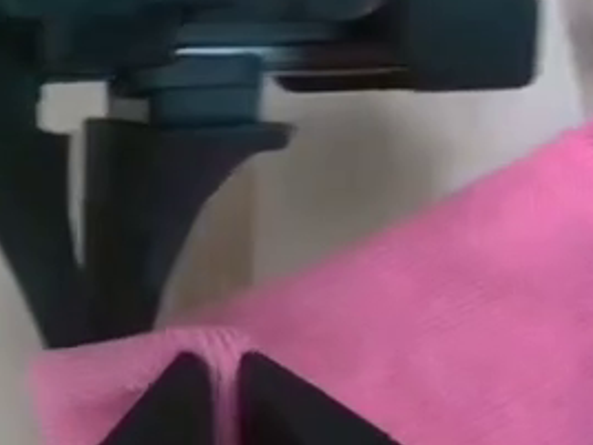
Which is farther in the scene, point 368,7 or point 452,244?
point 452,244

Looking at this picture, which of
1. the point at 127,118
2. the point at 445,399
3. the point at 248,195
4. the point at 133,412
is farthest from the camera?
the point at 248,195

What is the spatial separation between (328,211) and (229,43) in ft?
0.237

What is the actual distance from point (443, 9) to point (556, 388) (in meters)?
0.091

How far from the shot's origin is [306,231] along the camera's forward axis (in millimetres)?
198

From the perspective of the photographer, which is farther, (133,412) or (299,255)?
(299,255)

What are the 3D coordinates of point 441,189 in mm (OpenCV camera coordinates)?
(37, -9, 202)

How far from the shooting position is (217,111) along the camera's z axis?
0.138m

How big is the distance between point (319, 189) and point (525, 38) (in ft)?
0.216

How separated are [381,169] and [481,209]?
0.090 ft

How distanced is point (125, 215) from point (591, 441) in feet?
0.382

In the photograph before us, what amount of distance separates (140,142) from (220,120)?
0.016 metres

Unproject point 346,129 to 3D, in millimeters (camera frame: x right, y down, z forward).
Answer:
(13, -26, 211)

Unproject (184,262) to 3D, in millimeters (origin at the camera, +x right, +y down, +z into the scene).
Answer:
(-31, 11, 195)

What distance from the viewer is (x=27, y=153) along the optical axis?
12.2 centimetres

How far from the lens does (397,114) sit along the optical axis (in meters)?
0.212

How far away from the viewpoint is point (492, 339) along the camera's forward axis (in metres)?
0.185

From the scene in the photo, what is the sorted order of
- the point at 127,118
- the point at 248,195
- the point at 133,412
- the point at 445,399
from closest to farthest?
the point at 133,412 → the point at 127,118 → the point at 445,399 → the point at 248,195

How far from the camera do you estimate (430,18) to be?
14.8 cm

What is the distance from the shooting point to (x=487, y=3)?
153mm

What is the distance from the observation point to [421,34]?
14.8 centimetres

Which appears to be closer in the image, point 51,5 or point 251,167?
point 51,5

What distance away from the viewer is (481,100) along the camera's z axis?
21.3 centimetres
